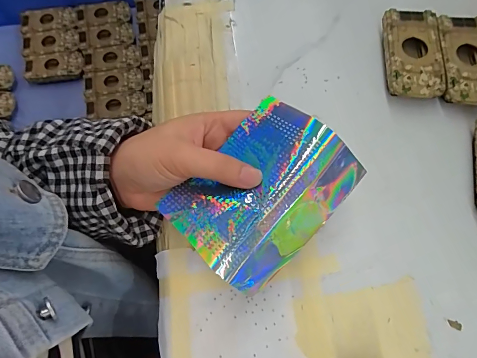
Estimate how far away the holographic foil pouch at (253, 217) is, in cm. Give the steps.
Endpoints: (201, 258), (331, 128)
True size ≈ 13.0 cm
Apparent size = √((331 − 201)² + (258 − 128)²) = 184 px
Focal length ≈ 350 px
Depth = focal length × true size ÷ apparent size = 350 × 13.0 ÷ 184 = 24.7 cm
